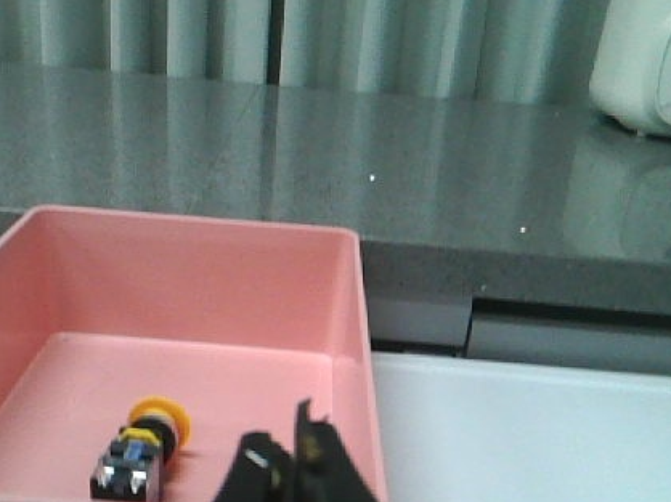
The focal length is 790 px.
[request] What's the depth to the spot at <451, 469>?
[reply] It's about 507mm away.
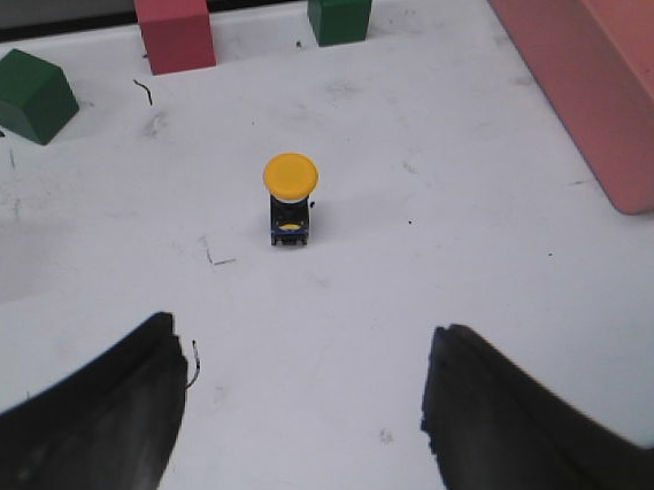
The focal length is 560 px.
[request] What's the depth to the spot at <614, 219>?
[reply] It's about 472mm away.
